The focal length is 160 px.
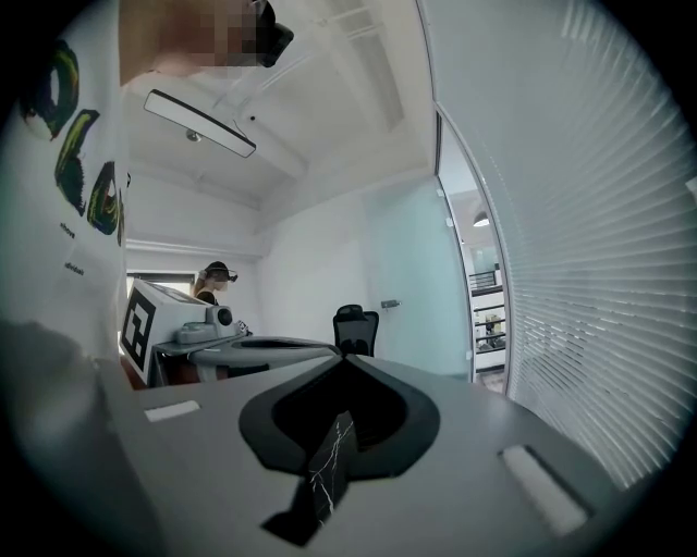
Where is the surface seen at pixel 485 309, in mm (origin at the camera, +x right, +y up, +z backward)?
(1627, -420, -1614)

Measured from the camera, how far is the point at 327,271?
2.140 m

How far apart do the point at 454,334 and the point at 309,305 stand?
1.837m

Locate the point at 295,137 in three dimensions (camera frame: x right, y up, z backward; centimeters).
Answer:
(-78.8, 202.4, -194.3)

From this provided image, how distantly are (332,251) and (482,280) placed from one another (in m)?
2.418

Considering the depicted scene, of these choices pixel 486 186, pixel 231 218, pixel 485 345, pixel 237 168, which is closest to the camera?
pixel 486 186

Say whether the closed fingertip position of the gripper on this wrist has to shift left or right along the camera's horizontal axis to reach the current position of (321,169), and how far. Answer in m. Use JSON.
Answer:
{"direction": "left", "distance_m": 0.418}

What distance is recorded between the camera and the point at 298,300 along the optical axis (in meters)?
2.341

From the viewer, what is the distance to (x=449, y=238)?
155.2 cm

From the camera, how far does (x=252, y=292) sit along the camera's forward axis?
2.766 metres

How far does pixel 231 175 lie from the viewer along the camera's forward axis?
214.0 centimetres

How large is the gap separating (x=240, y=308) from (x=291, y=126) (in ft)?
9.708

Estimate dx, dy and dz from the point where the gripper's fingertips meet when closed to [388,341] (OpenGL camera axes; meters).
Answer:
(0.454, -0.710, -1.667)

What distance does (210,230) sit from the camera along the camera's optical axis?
2043 millimetres

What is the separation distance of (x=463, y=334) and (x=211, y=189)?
409.8 centimetres

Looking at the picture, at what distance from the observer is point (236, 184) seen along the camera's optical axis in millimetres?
2347

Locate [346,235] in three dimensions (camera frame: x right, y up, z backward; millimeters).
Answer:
(-29, 492, -2029)

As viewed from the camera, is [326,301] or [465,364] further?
[326,301]

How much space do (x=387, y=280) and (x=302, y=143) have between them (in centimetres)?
238.2

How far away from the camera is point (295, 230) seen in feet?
7.904

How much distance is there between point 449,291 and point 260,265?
292.0 centimetres

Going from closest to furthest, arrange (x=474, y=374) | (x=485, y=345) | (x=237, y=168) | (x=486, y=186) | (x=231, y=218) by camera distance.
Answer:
(x=486, y=186), (x=474, y=374), (x=485, y=345), (x=237, y=168), (x=231, y=218)

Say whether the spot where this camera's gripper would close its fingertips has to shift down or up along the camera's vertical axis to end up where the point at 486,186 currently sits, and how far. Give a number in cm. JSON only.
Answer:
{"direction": "up", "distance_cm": 50.9}

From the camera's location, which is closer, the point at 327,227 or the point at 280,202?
the point at 327,227

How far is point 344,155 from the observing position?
213.1 cm

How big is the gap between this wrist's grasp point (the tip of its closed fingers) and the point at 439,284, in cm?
176.1

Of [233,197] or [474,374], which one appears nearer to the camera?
[474,374]
